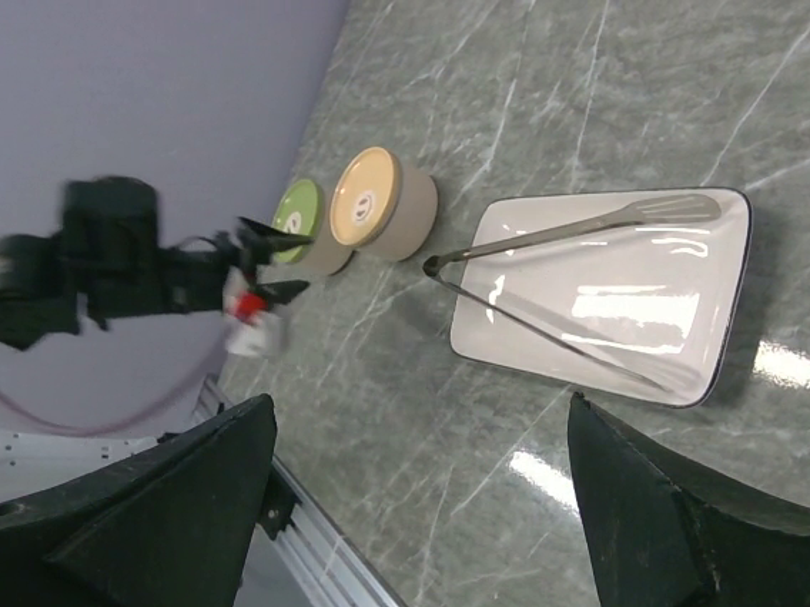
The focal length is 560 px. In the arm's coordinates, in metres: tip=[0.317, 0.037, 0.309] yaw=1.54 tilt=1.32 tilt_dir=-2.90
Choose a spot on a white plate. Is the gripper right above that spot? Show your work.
White plate: at (642, 298)
Going straight down, the gripper lands at: (772, 479)
Offset right in the picture ≈ -0.060 m
Offset up in the picture ≈ 0.133 m
Picture right, in the arm's axes = (cos(yaw), sin(yaw)) = (cos(1.54), sin(1.54)) = (0.031, 1.000)
Picture up, in the arm's axes = (-sin(yaw), cos(yaw)) = (-1.000, 0.031)
Move = offset right × picture right + offset up × picture up = -0.060 × (0.031, 1.000) + 0.133 × (-1.000, 0.031) = (-0.135, -0.056) m
New position = tip + move = (0.317, 0.037) + (-0.135, -0.056) = (0.182, -0.019) m
Distance to move = √((-0.135)² + (-0.056)²) = 0.146 m
Lined up (within 0.02 m)? 0.146 ≥ 0.02, so no
